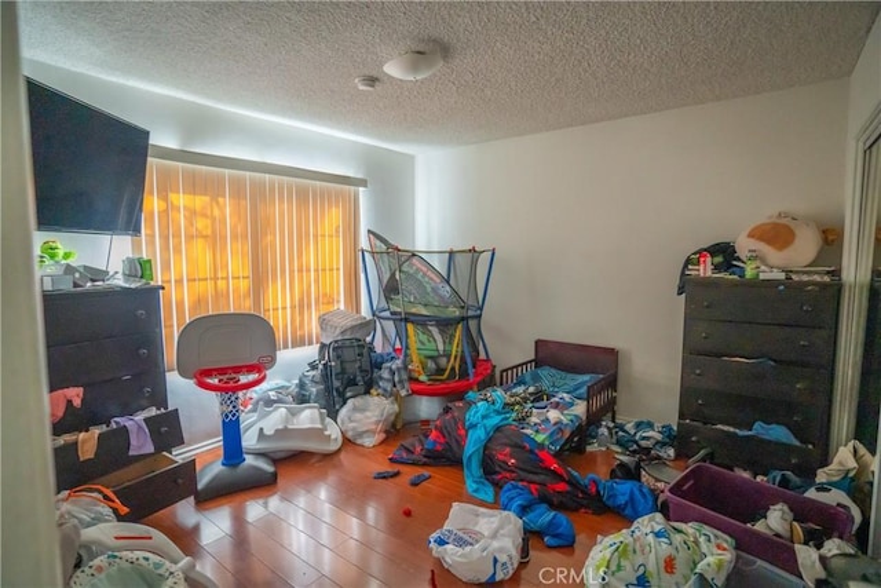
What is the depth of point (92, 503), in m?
1.382
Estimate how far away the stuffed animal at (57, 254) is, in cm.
205.1
